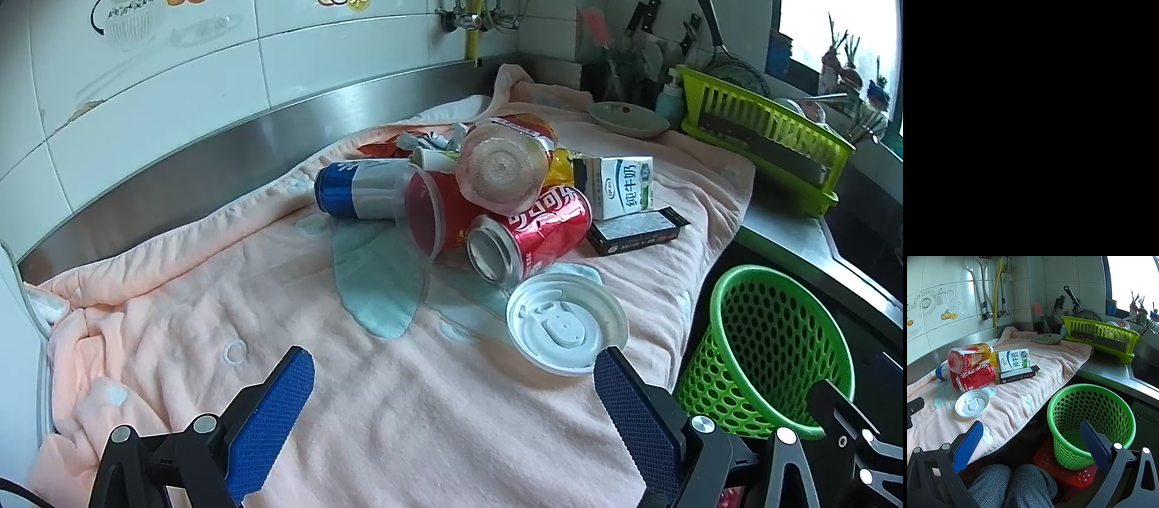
Query: how far away is the surface at (1114,435) from the camera in this shot
A rough figure will do.
Result: 0.30 meters
Query: What is the distance between the camera and the white lid seen at (972,403)? A rough figure will do.
Result: 0.27 meters
Query: Judging from the image, how far is the red cola can seen at (976,377) from the surface at (956,300)? A rough figure will do.
Result: 0.53 meters
Query: In this picture, how far from the camera is the black box seen at (1019,374)? A rough figure will do.
Result: 0.35 meters
Query: How far back from the lens is the milk carton seen at (1014,360)? A rough figure will do.
Result: 0.37 meters
Query: Depth of the green dish rack seen at (1098,346) from the viewer? A rough figure will do.
Result: 0.51 meters
